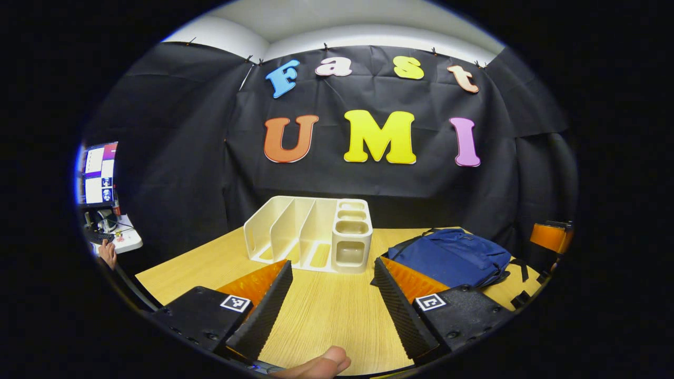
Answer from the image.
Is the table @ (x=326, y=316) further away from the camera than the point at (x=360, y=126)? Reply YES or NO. NO
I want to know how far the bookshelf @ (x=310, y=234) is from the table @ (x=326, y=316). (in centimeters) 31.6
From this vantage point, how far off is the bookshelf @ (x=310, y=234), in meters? 0.518
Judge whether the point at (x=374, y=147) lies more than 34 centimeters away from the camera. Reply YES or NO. YES
